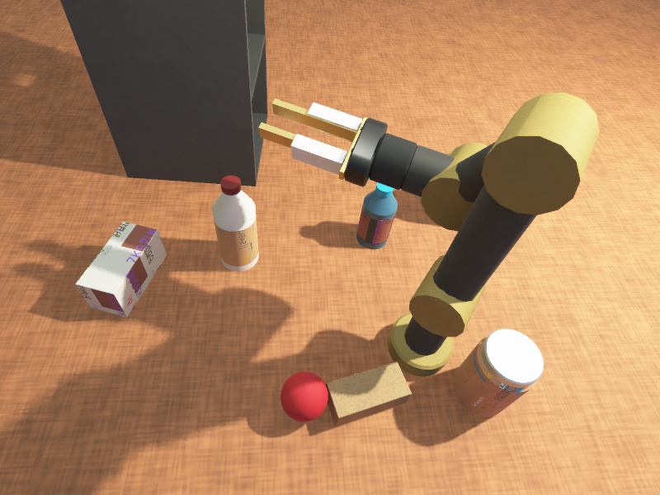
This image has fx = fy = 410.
The distance from the camera to the spot at (232, 233) is 26.0in.
The distance from the camera to the box at (122, 269) is 25.2in.
The distance from the camera to the bottle at (236, 226) is 25.6in.
The distance from the camera to the ball at (304, 396) is 21.6in.
The distance from the camera to the spot at (124, 264) is 25.4in.
The distance from the camera to the spot at (507, 150) is 13.3in.
From the look of it, the spot at (378, 369) is 23.9in from the camera.
Measured from the camera, the spot at (16, 83) is 40.6in away.
